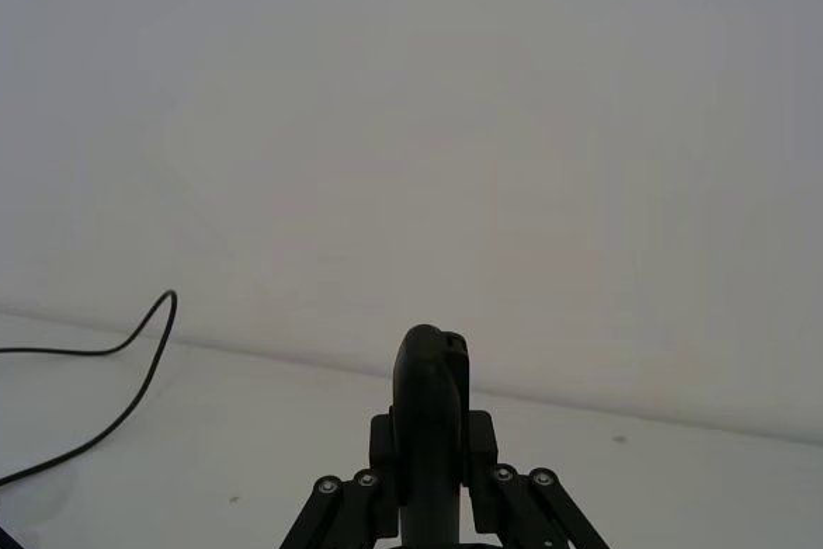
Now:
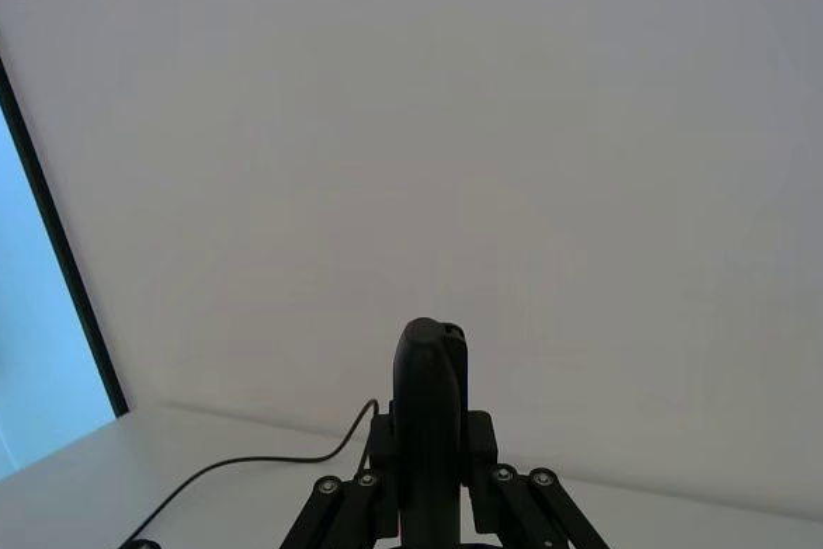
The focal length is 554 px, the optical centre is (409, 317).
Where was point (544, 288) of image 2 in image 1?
[360, 180]
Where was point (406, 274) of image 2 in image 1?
[217, 152]
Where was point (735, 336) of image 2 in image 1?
[525, 241]
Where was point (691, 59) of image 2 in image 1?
out of view
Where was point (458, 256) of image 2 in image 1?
[275, 137]
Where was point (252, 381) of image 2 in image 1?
[25, 265]
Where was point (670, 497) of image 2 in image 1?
hidden
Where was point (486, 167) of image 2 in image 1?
[312, 42]
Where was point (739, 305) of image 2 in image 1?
[531, 212]
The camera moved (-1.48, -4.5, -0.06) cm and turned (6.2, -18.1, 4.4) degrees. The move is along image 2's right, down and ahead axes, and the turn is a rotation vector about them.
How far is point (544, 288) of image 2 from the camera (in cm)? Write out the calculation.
Same point in image 1: (360, 180)
Lens distortion: small
With the camera's turn undone = (360, 180) rotated by (-6.2, 18.1, -4.4) degrees = (528, 238)
Parallax in y = 238 - 288 = -50 px
Pixels from centre = 238 - 317 = -79 px
Depth = (focal length * move down - pixels from centre * move ahead) / parallax = (554 * (-4.5) - (-79) * (-0.06)) / (-50) = (-2493 - 4.74) / (-50) = -2497.74 / (-50) = 50.0 cm
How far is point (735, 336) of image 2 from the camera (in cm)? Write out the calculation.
Same point in image 1: (525, 241)
Lens distortion: small
With the camera's turn undone = (525, 241) rotated by (-6.2, 18.1, -4.4) degrees = (720, 279)
Parallax in y = 279 - 336 = -57 px
Pixels from centre = 279 - 317 = -38 px
Depth = (focal length * move down - pixels from centre * move ahead) / parallax = (554 * (-4.5) - (-38) * (-0.06)) / (-57) = (-2493 - 2.28) / (-57) = -2495.28 / (-57) = 43.8 cm
